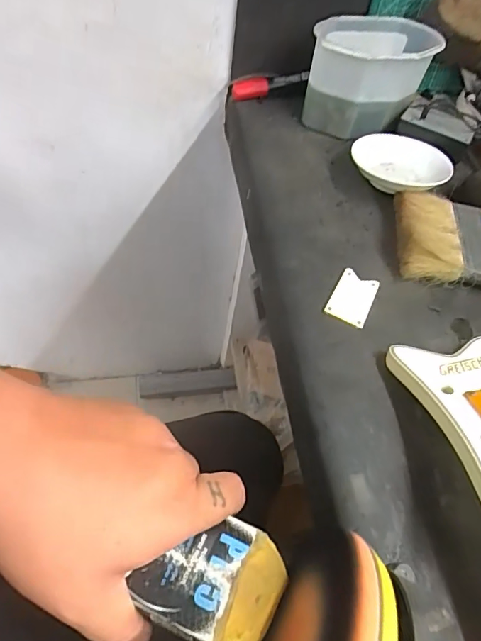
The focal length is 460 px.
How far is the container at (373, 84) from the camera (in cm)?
52.4
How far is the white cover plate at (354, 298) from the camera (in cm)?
41.2
